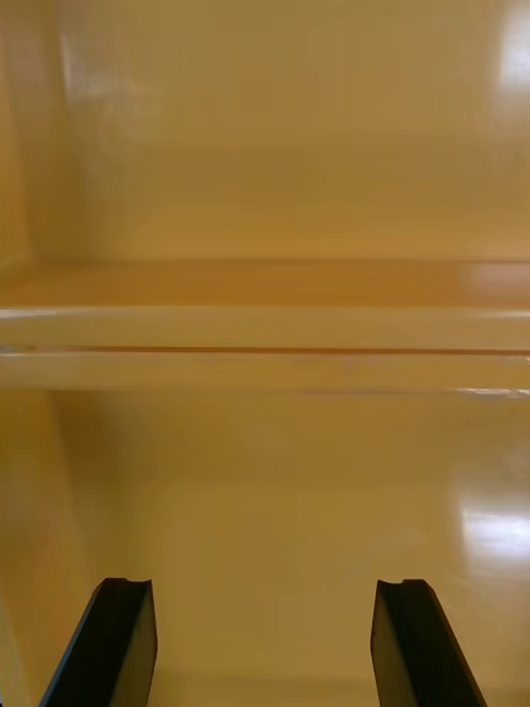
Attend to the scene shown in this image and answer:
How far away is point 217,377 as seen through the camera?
0.584 ft

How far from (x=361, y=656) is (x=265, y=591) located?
0.08 meters

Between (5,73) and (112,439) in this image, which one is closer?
(5,73)

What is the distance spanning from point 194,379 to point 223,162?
0.322 ft

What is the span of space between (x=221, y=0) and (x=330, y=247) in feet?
0.35

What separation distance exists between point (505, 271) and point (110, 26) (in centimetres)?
19.1

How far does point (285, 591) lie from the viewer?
29.3cm

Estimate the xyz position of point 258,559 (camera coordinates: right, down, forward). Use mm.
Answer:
(-4, 120, 286)

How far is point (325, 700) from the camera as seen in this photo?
1.056ft

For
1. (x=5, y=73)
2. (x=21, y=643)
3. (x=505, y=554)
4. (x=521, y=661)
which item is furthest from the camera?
(x=521, y=661)

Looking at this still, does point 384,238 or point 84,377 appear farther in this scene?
point 384,238

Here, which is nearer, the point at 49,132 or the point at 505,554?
the point at 49,132

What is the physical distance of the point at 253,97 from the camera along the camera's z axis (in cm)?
20.4

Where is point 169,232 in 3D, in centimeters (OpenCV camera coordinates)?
(-4.3, -5.5, 22.5)

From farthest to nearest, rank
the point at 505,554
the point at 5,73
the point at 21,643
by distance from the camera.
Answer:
the point at 505,554 > the point at 21,643 > the point at 5,73

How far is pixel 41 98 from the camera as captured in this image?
0.21m

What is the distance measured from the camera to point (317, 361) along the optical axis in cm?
17.3

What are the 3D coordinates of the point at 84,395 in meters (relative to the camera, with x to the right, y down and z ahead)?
(-0.093, 0.022, 0.256)

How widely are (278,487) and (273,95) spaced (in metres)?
0.19

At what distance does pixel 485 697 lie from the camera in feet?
1.02

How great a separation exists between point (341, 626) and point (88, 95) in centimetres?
31.4

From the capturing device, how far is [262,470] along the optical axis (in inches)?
10.45

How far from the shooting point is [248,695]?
1.068ft
